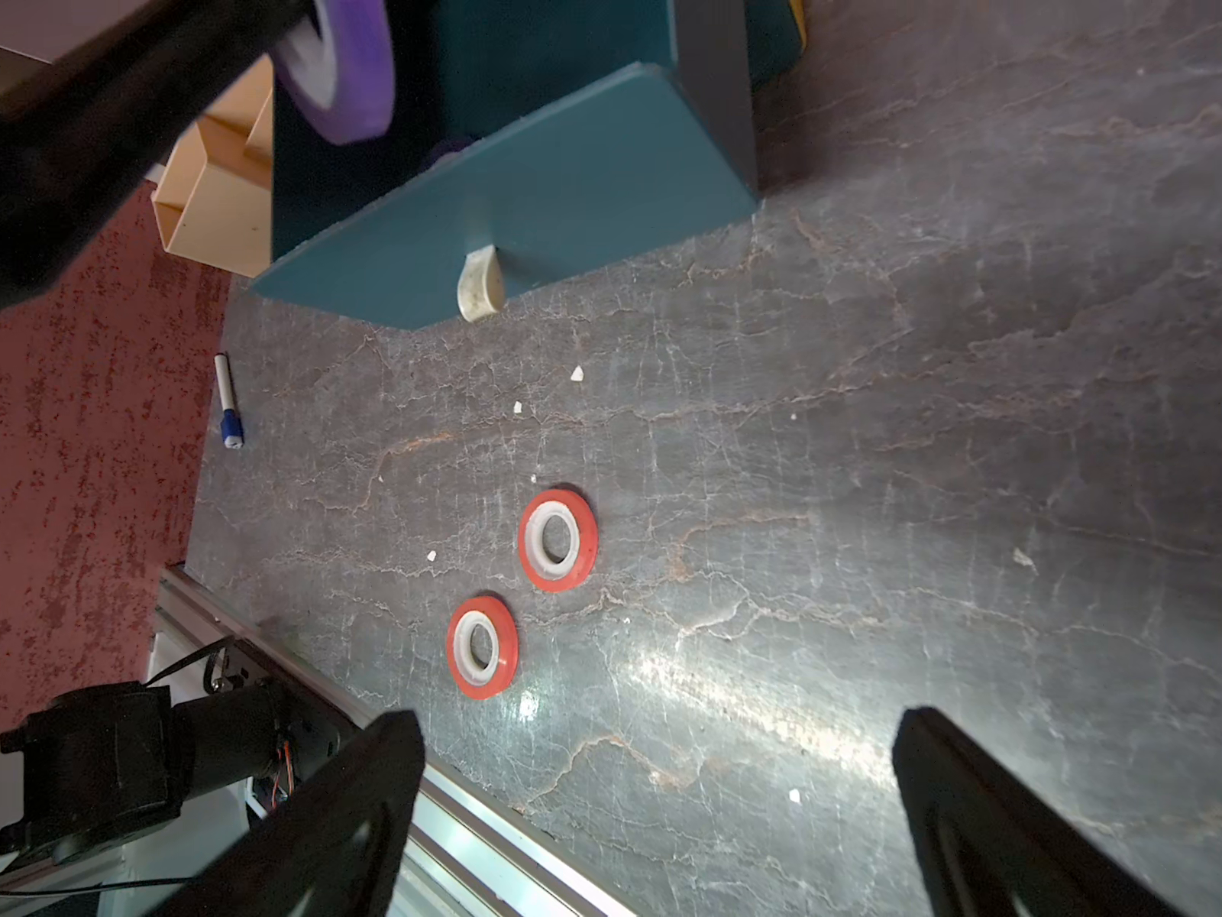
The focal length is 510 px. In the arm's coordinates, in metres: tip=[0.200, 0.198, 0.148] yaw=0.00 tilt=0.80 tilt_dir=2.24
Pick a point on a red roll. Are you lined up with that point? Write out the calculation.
Red roll: at (483, 613)
Going straight down, the gripper lands at: (833, 622)
Gap right in the image ≈ -0.199 m
Gap up in the image ≈ -0.013 m
Image right, in the arm's axes = (cos(yaw), sin(yaw)) = (cos(0.00), sin(0.00)) = (1.000, 0.000)
Image up, in the arm's axes = (-sin(yaw), cos(yaw)) = (0.000, 1.000)
Move = gap right × image right + gap up × image up = -0.199 × (1.000, 0.000) + (-0.013) × (0.000, 1.000) = (-0.199, -0.013) m
New position = tip + move = (0.200, 0.198) + (-0.199, -0.013) = (0.001, 0.185) m
Distance to move = √((-0.199)² + (-0.013)²) = 0.199 m
Lined up (within 0.02 m)? 0.199 ≥ 0.02, so no
